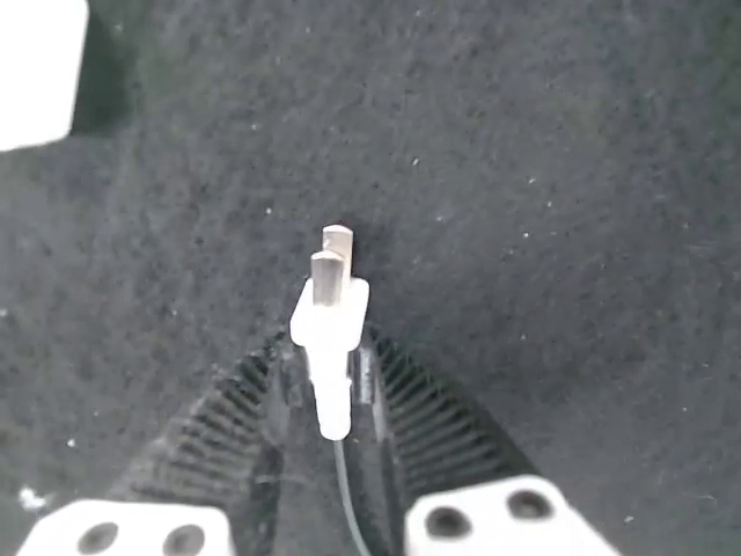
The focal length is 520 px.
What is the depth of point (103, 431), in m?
0.129
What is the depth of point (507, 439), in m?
0.090
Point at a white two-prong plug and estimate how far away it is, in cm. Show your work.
Location: (328, 319)
Opposite edges: (316, 405), (341, 225)
Size in the image = √((341 - 316)² + (405 - 225)²) = 182 px
True size ≈ 4.1 cm
Depth = focal length · true size / size in the image = 520 · 4.1 / 182 = 11.7 cm
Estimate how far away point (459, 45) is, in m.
0.102
